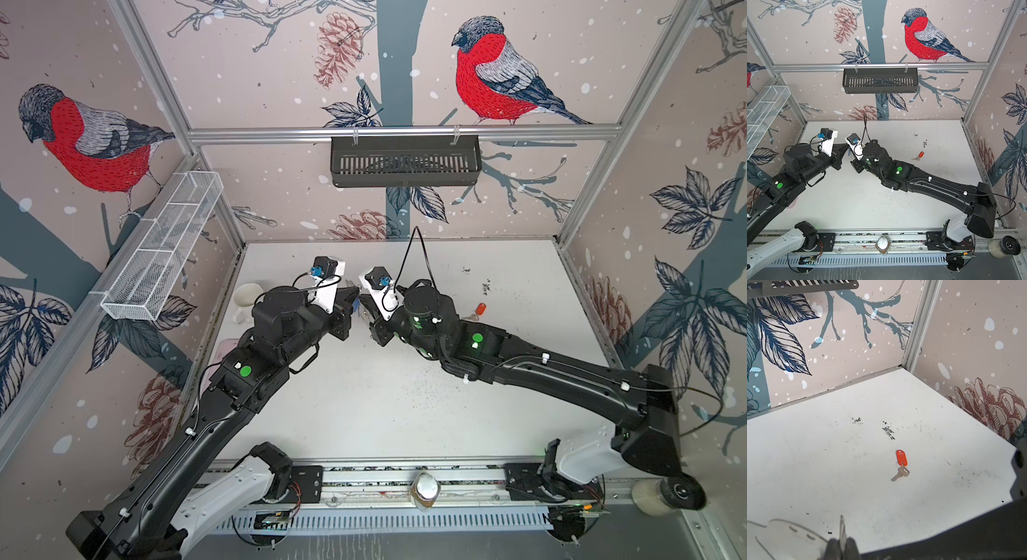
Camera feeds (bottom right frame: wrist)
| the spot at pixel (789, 407) depth | 0.643 m |
| direct distance the spot at pixel (789, 498)–the red oval plastic tag at pixel (902, 463) | 0.275 m |
| front-most of the spot at pixel (752, 339), the spot at pixel (810, 400) | The spot at pixel (752, 339) |
| camera range to the red oval plastic tag at pixel (902, 463) | 0.602 m |
